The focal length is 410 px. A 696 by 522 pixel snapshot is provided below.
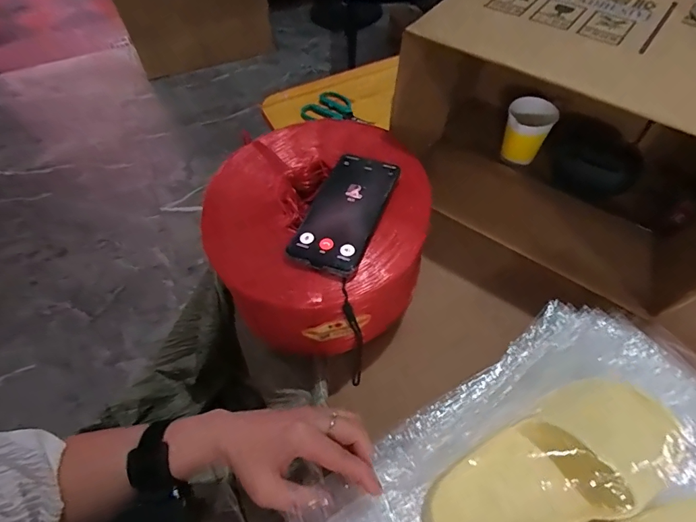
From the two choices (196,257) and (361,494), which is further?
(196,257)

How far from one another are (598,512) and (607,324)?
20.4 cm

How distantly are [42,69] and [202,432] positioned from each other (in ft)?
8.171

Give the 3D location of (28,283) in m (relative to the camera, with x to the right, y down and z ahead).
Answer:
(-1.214, 0.086, 1.575)

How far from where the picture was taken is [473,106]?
776 millimetres

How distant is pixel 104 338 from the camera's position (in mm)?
1354

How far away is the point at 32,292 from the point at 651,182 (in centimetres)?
184.8

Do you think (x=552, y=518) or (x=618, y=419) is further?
(x=618, y=419)

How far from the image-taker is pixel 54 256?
63.05 inches

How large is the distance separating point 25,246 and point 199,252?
78.7 cm

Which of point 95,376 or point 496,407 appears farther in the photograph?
point 95,376

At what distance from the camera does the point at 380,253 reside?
44.1cm

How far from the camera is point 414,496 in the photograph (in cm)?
38.1

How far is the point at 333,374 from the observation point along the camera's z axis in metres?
0.496

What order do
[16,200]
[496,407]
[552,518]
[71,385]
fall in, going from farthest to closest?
1. [16,200]
2. [71,385]
3. [496,407]
4. [552,518]

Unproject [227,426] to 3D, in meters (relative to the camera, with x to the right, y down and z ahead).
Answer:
(-0.112, 0.154, 0.386)

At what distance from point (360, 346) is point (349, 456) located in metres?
0.160

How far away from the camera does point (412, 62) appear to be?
481 millimetres

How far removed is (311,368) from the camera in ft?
1.615

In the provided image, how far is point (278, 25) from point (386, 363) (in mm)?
2333

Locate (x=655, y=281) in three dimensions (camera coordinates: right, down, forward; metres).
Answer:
(0.387, 0.026, 0.522)

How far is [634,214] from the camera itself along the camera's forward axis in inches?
23.13

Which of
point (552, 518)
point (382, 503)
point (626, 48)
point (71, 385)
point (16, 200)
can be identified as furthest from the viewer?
point (16, 200)
